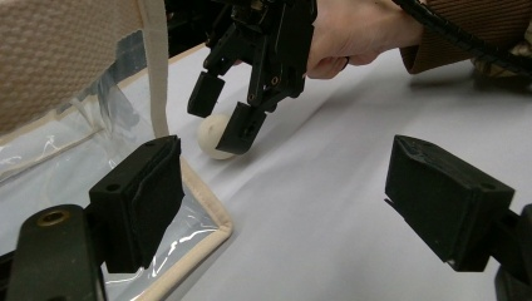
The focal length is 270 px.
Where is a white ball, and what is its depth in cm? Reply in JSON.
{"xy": [213, 126], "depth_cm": 22.3}
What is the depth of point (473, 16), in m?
0.219
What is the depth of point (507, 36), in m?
0.223
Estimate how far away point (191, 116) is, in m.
0.319
